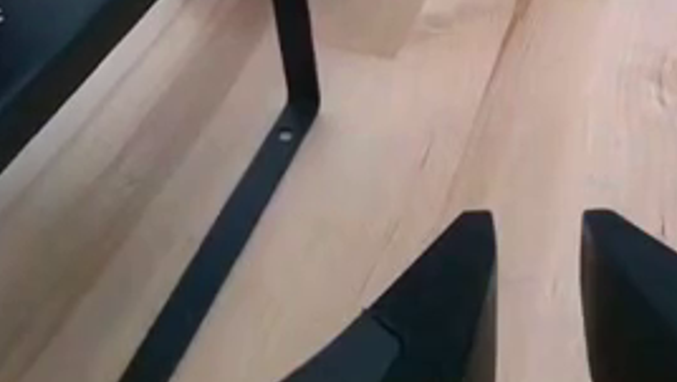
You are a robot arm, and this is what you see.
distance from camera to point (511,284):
0.307m
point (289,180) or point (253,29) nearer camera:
point (289,180)
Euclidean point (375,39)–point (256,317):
0.164m
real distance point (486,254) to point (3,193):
0.307m
